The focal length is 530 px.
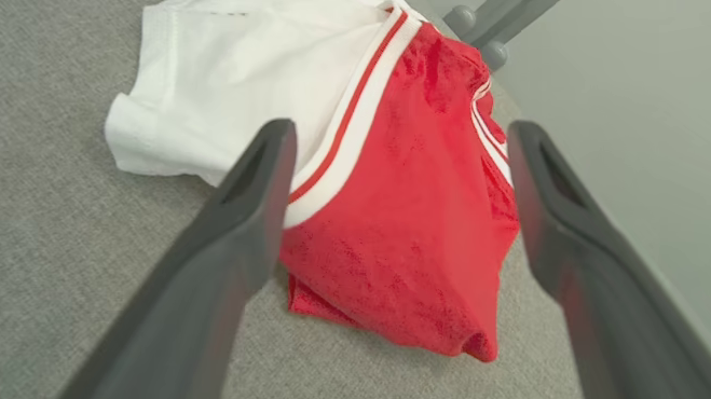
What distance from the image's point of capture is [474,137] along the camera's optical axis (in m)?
0.25

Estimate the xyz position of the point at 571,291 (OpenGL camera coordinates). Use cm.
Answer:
(3.1, -1.3, -7.6)

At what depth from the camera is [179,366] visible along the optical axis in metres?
0.07

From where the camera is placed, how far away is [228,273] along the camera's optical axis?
0.08 meters

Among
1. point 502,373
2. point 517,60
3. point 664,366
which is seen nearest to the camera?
point 664,366

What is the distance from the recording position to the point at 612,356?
0.07 m

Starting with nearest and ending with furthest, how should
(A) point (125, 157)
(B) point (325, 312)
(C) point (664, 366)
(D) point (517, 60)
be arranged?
(C) point (664, 366) → (A) point (125, 157) → (B) point (325, 312) → (D) point (517, 60)

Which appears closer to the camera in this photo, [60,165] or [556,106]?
[60,165]

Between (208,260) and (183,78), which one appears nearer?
(208,260)

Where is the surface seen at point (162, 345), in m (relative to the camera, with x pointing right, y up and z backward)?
(-0.023, -0.017, -0.068)

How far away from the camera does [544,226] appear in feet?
0.26

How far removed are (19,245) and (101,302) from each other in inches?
1.24

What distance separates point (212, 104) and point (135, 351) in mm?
130

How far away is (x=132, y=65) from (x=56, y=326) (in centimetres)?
10.3

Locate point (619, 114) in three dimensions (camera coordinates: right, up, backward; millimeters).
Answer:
(340, 107, -649)

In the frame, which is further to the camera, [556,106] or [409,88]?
[556,106]

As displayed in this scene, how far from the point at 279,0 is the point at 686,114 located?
1.936 ft

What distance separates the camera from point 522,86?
700mm

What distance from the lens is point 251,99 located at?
0.610 feet

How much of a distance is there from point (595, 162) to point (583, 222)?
0.70 m

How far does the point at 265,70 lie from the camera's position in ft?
0.63

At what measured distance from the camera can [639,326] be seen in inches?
2.51
